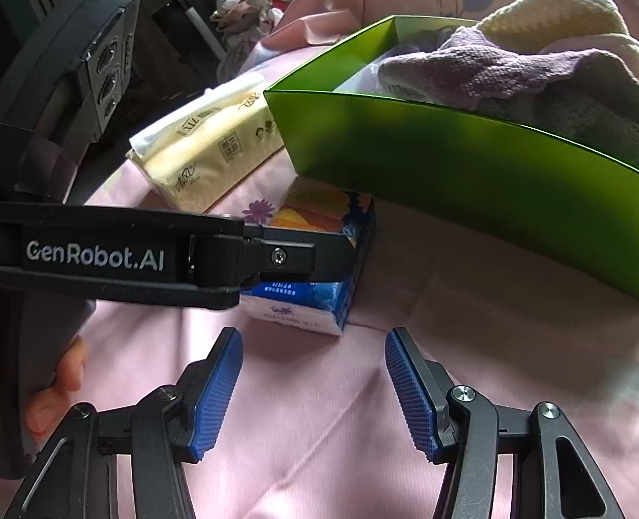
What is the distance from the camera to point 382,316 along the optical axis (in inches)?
5.68

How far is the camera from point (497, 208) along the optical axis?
14.4 centimetres

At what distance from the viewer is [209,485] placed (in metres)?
0.105

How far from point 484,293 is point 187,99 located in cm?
206.7

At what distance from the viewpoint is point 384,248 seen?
168 millimetres

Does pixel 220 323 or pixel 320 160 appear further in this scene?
pixel 320 160

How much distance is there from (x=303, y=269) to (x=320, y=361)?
2.15 inches

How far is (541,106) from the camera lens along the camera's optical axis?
0.099 metres

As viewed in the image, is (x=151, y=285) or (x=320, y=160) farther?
(x=320, y=160)

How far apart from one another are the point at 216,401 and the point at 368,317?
8.3 centimetres

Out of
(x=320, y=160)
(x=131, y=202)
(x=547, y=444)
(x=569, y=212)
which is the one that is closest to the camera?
(x=547, y=444)

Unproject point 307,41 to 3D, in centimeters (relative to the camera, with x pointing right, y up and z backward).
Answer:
(-1.8, 35.4, -41.4)

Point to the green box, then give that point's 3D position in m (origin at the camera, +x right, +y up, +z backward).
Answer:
[492,185], at (0.086, 0.036, -0.133)

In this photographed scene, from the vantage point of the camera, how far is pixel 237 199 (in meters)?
0.227

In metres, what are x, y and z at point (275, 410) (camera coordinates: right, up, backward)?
(-0.019, -0.067, -0.126)

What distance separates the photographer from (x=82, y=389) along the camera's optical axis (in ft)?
0.488

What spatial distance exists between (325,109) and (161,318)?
15.6cm

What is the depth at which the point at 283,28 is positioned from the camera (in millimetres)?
418
